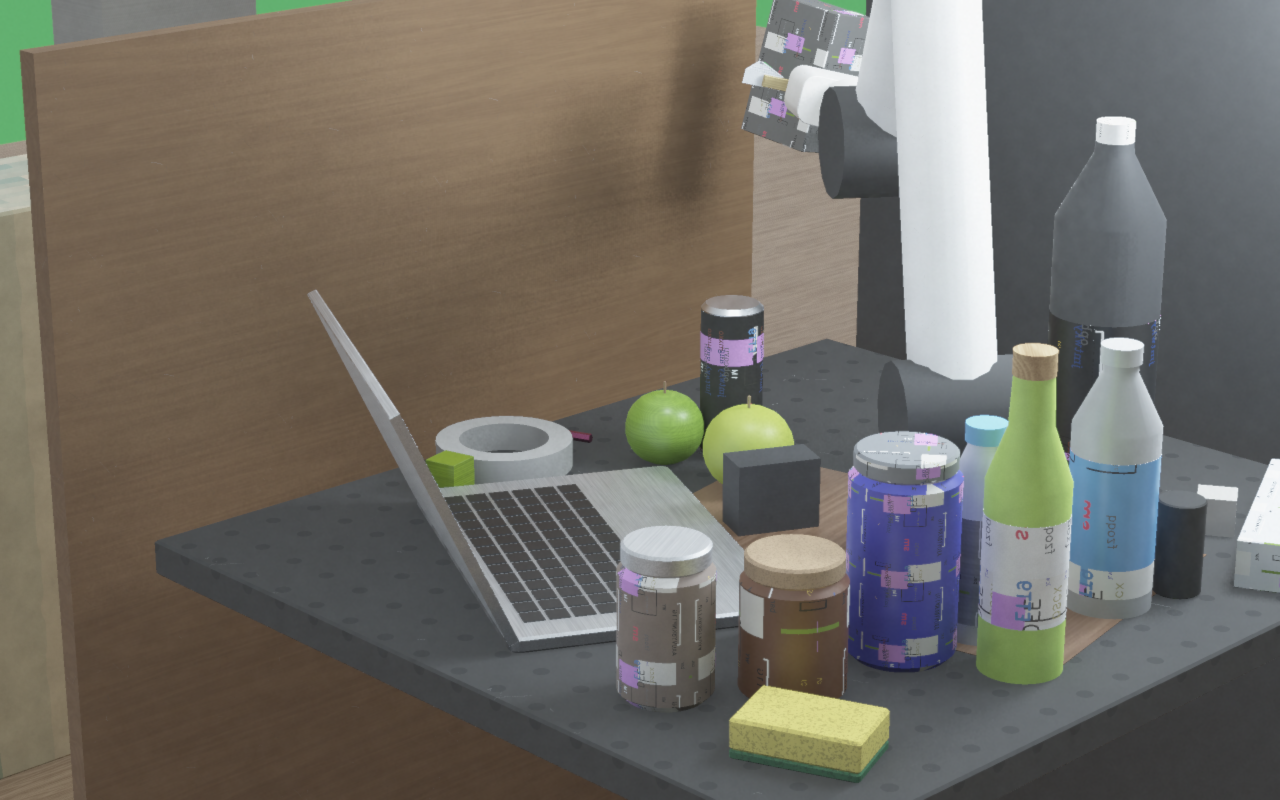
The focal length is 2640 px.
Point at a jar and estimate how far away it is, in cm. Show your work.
Pixel: (665, 619)
Endpoints: (666, 526), (666, 711)
Size in the image = 711 - 526 = 185 px
True size ≈ 12.3 cm
Distance = focal length * true size / size in the image = 2640 * 12.3 / 185 = 175.5 cm
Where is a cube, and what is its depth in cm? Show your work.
Pixel: (1220, 509)
Endpoints: (1214, 535), (1218, 486)
Size in the image = sqrt((1218 - 1214)^2 + (535 - 486)^2) = 49 px
True size ≈ 3.9 cm
Distance = focal length * true size / size in the image = 2640 * 3.9 / 49 = 210.1 cm
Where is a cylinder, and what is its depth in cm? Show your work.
Pixel: (1179, 544)
Endpoints: (1176, 598), (1183, 491)
Size in the image = sqrt((1183 - 1176)^2 + (598 - 491)^2) = 107 px
True size ≈ 8.0 cm
Distance = focal length * true size / size in the image = 2640 * 8.0 / 107 = 197.4 cm
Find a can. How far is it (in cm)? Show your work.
Pixel: (730, 354)
Endpoints: (700, 373), (762, 373)
Size in the image = 762 - 700 = 62 px
True size ≈ 5.2 cm
Distance = focal length * true size / size in the image = 2640 * 5.2 / 62 = 221.4 cm
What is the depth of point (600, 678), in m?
1.821
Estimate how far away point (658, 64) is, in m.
2.491
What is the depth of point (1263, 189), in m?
2.247
